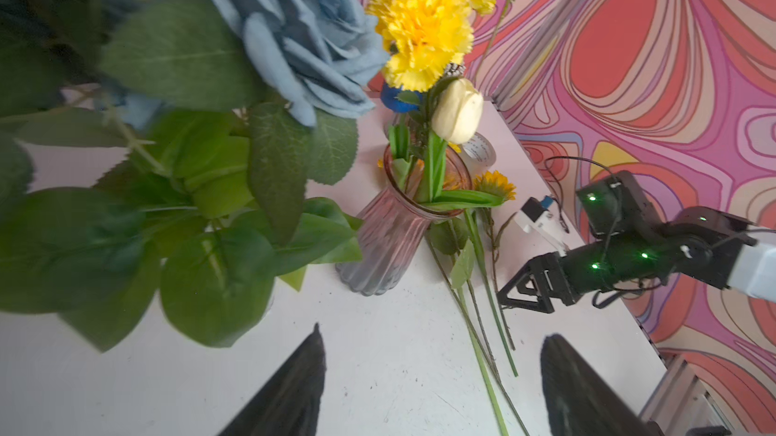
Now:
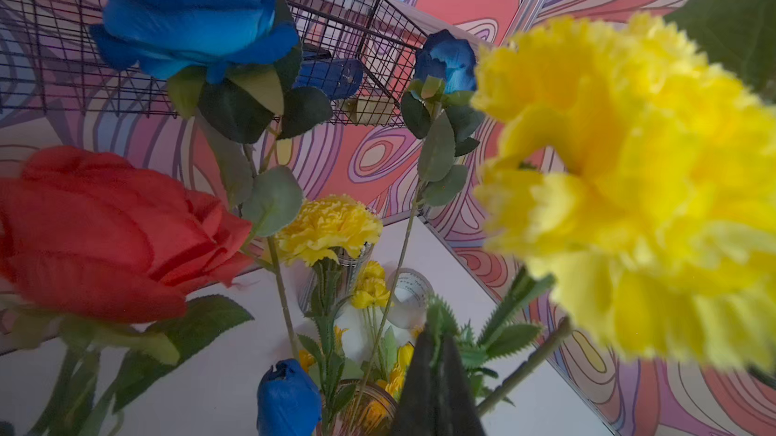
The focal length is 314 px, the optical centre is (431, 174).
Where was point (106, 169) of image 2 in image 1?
out of view
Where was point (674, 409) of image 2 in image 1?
[704, 316]
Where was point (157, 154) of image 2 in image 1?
out of view
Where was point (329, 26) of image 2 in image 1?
out of view
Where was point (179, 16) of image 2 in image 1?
out of view
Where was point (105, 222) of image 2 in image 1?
out of view
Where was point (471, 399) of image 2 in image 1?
on the gripper
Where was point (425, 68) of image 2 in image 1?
out of view
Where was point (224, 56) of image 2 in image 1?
out of view
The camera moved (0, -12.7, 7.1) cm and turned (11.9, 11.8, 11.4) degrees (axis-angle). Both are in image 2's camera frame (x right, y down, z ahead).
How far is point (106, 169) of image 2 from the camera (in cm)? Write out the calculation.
Match in image 1: out of view, so can't triangulate
Depth by eye ≈ 11.1 cm
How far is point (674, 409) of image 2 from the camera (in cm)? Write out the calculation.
Match in image 1: (704, 316)
Lens distortion: small, but non-square pixels can throw off triangulation
Depth by eye ≈ 60.8 cm
